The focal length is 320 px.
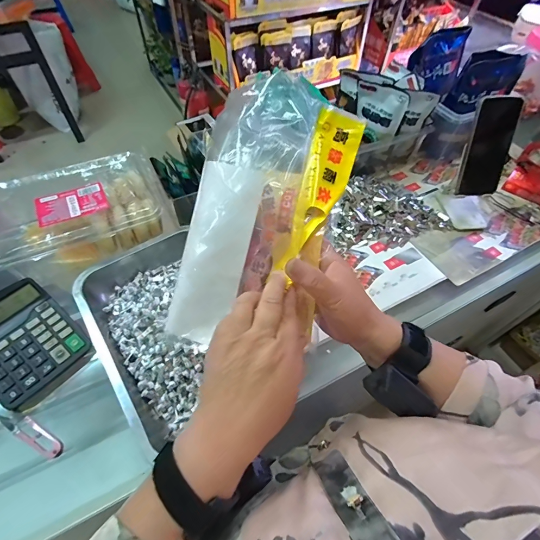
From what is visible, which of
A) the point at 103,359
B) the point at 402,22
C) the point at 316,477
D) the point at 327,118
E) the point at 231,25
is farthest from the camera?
the point at 402,22

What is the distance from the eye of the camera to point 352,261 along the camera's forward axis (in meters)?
0.56

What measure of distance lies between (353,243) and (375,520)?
0.43 meters

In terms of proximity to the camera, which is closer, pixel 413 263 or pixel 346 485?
pixel 346 485

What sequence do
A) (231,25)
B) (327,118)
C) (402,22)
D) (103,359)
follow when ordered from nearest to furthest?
(327,118) → (103,359) → (231,25) → (402,22)

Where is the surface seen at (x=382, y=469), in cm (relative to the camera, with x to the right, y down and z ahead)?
(8.4, 15.0, 23.9)

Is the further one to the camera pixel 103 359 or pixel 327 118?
pixel 103 359

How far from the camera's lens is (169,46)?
2391mm

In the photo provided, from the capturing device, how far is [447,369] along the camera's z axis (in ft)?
1.03

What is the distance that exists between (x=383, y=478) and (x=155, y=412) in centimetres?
27.9

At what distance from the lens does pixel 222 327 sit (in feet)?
0.91

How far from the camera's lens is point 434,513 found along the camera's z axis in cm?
19.8

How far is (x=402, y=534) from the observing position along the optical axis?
0.20 m

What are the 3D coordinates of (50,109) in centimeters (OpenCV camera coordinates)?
(-142.5, -104.0, 210.8)

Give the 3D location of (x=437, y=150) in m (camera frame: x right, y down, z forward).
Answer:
(0.384, -0.274, 0.736)

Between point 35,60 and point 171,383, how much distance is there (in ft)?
7.49

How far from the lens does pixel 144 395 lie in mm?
398

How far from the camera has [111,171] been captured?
22.09 inches

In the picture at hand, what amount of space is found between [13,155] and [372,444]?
2625 mm

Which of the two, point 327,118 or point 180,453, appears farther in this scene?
point 327,118

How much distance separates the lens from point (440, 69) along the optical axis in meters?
0.69

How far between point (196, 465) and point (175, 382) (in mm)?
190

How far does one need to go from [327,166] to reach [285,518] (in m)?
0.30
